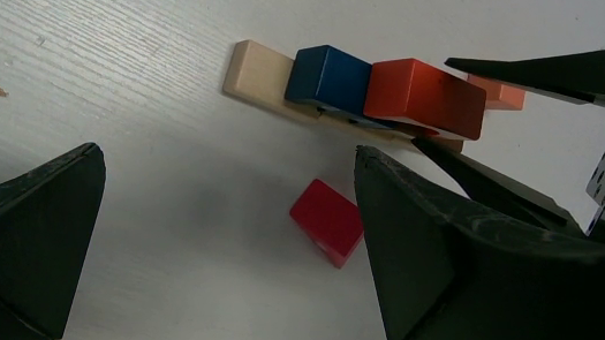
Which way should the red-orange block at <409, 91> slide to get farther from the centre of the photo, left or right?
right
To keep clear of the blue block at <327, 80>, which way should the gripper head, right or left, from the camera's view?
left
